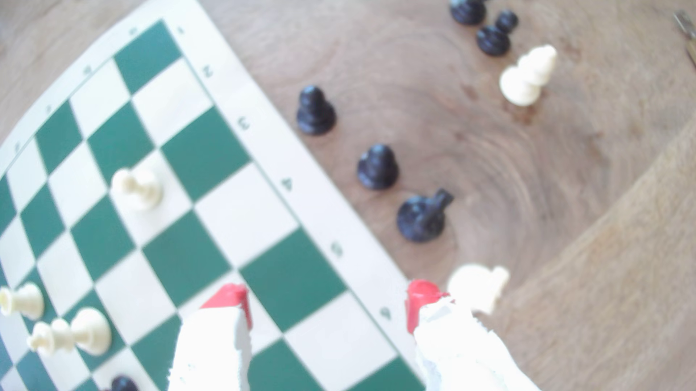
The camera is separated from point (514, 190) by 20.1 centimetres.
Point (270, 258) has a depth from the camera of 19.1 centimetres.
The distance from the camera to point (479, 258) is 19.5 centimetres.
The z-distance from the camera to point (458, 179) is 20.1 centimetres.
